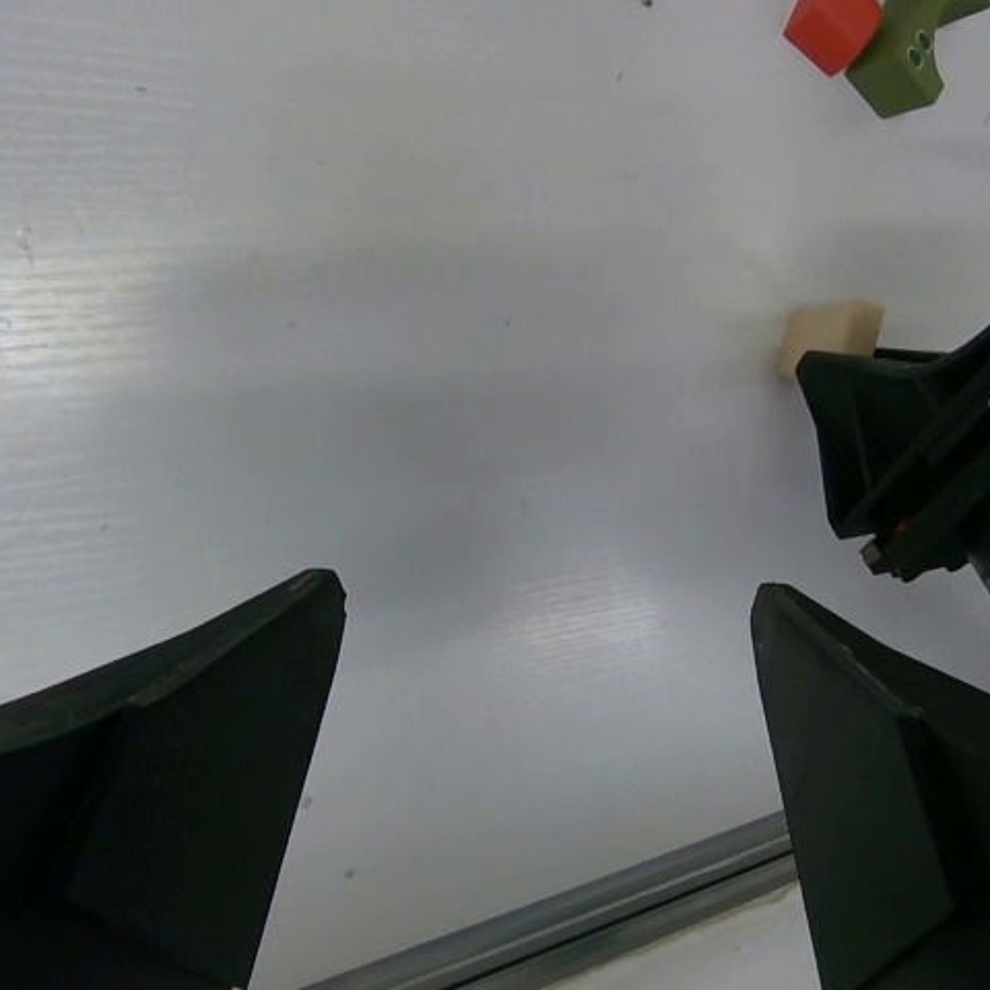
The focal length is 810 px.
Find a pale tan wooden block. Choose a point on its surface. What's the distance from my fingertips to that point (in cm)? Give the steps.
Where the fingertips would meet: at (542, 593), depth ≈ 14.9 cm
Pale tan wooden block: at (844, 328), depth ≈ 33.5 cm
Ahead = object depth − fingertip depth = 33.5 − 14.9 = 18.6 cm
Right of the fingertips ≈ 11.8 cm
Down from the fingertips ≈ -8.9 cm
Distance = √(ahead² + right² + down²) = √(18.6² + 11.8² + (-8.9)²) = 23.8 cm
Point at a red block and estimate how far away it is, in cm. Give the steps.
Location: (830, 29)
Opposite edges: (786, 38), (871, 38)
Span in pixels = 871 − 786 = 85 px
Real span ≈ 3.5 cm
Depth = focal length × real span ÷ span in pixels = 810 × 3.5 ÷ 85 = 33.4 cm
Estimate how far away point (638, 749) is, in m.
0.375
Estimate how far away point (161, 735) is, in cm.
8.7
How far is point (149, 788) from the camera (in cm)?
8.5
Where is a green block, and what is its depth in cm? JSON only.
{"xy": [898, 81], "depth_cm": 34.0}
